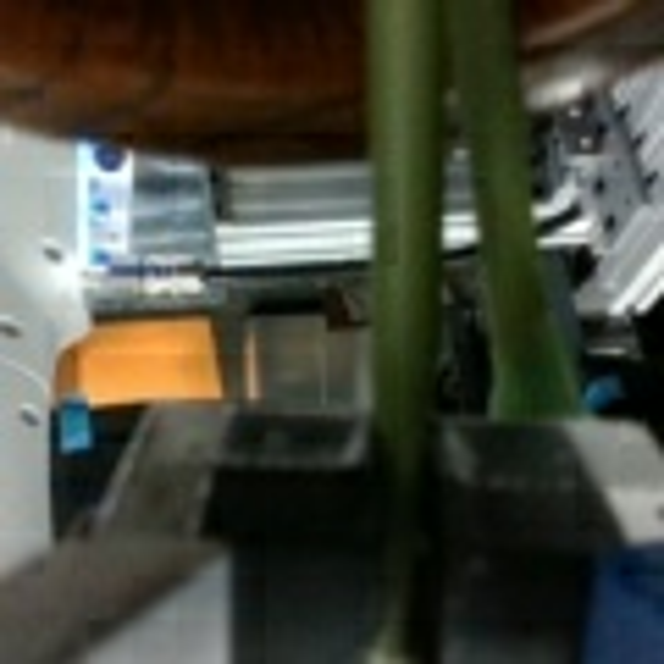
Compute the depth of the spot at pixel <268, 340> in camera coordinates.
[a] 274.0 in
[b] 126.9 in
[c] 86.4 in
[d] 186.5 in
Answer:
c
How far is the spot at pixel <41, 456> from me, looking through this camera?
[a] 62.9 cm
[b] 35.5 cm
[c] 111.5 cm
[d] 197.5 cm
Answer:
b
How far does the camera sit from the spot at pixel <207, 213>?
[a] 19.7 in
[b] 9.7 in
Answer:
a
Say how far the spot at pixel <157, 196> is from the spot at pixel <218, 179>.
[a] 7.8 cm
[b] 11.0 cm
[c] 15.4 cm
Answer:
b
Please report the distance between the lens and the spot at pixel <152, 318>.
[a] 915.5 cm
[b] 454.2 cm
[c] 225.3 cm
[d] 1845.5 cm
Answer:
c
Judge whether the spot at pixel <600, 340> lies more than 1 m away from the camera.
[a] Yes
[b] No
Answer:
a
